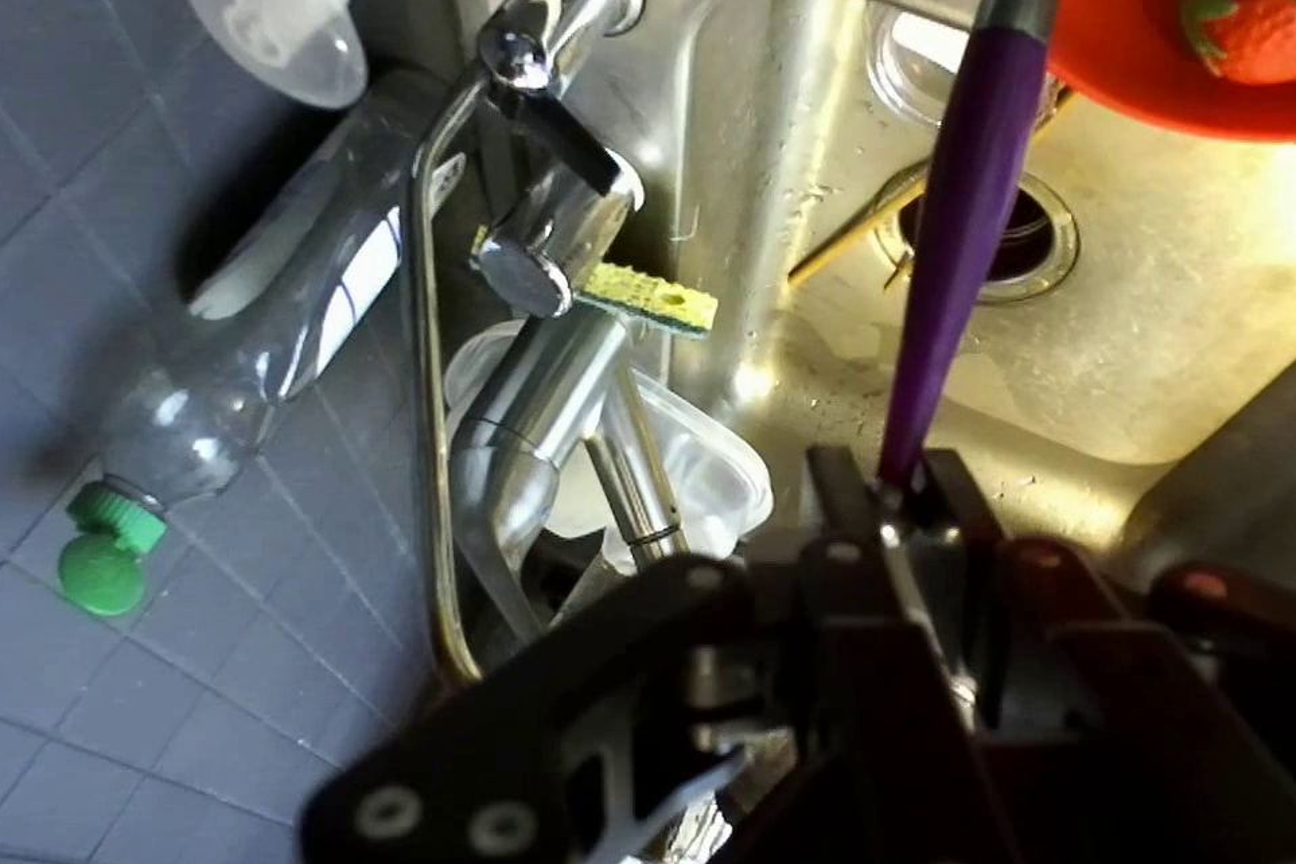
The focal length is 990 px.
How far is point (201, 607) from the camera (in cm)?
50.1
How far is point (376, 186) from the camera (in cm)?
40.7
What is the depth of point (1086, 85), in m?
0.24
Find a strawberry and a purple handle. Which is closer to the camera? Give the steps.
Strawberry: at (1271, 35), depth ~ 22.2 cm
Purple handle: at (961, 201), depth ~ 13.6 cm
Comparison: 13.6 < 22.2
Closer to the camera: purple handle
